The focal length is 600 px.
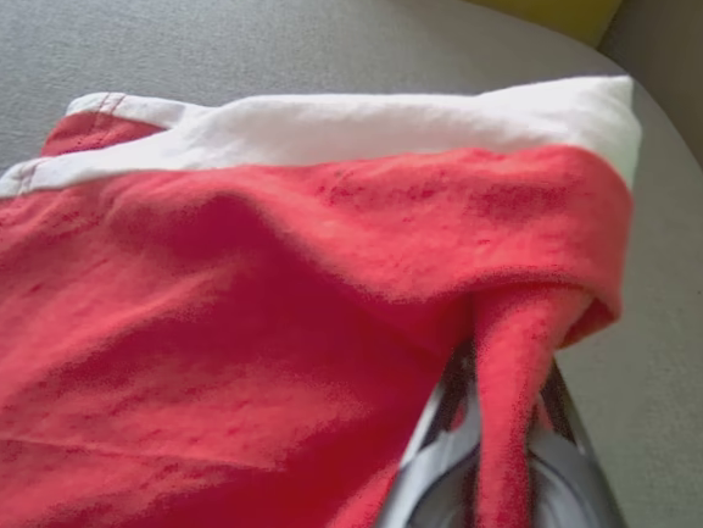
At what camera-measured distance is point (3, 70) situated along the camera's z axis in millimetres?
243

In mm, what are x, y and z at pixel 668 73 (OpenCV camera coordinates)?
(224, -137, 393)

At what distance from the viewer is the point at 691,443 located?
0.687ft

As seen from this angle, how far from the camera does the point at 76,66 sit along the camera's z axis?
252 mm

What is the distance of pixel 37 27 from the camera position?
26.1 cm

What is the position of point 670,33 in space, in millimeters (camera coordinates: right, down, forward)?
(225, -166, 390)

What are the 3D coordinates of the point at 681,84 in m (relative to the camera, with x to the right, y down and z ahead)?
(0.228, -0.127, 0.382)

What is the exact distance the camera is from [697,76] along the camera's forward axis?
14.55 inches

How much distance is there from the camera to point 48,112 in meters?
0.23

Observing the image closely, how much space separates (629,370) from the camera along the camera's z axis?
225 millimetres

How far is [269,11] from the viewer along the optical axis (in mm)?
307

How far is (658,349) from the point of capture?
0.768ft
